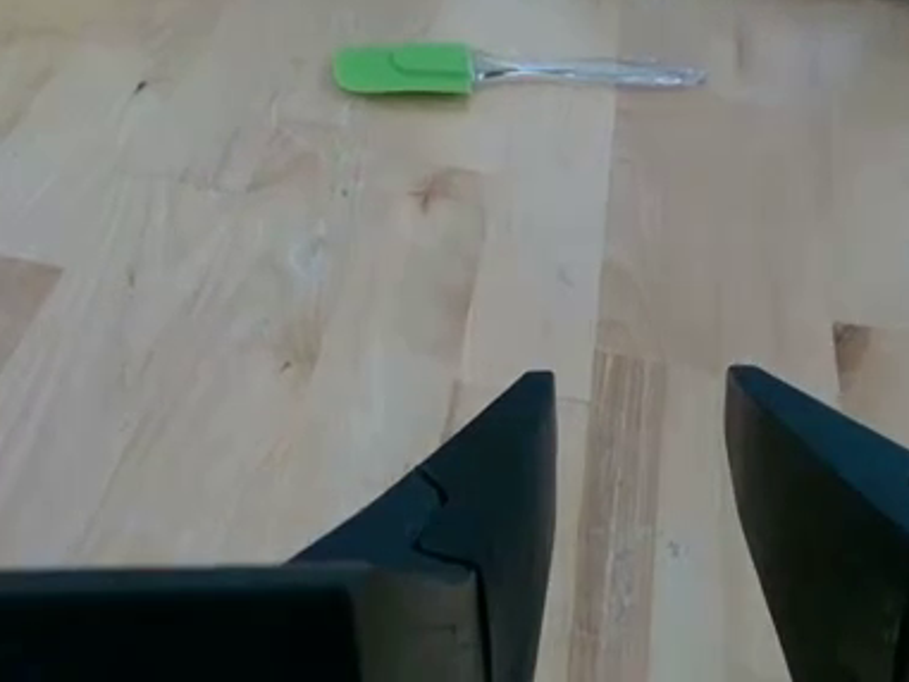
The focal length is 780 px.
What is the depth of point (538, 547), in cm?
8.4
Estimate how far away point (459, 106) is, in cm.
34.4
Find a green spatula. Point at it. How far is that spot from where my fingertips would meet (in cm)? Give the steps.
Where the fingertips would meet: at (633, 395), depth ≈ 11.0 cm
Green spatula: at (382, 70), depth ≈ 34.3 cm
Ahead = object depth - fingertip depth = 34.3 - 11.0 = 23.3 cm
Right of the fingertips ≈ -9.0 cm
Down from the fingertips ≈ -10.4 cm
Straight-line distance = √(ahead² + right² + down²) = √(23.3² + (-9.0)² + (-10.4)²) = 27.1 cm
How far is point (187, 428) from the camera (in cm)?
24.0
